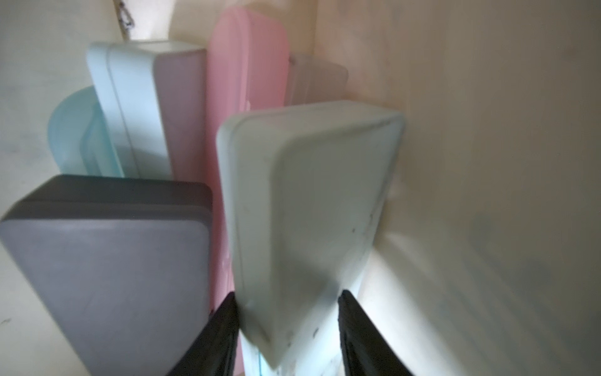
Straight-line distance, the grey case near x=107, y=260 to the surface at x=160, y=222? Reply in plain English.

My estimate is 0.028 m.

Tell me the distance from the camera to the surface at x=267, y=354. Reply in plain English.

0.081 m from the camera.

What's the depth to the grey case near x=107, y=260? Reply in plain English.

The depth is 0.087 m.

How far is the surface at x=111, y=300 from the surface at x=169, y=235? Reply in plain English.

The distance is about 0.046 m.

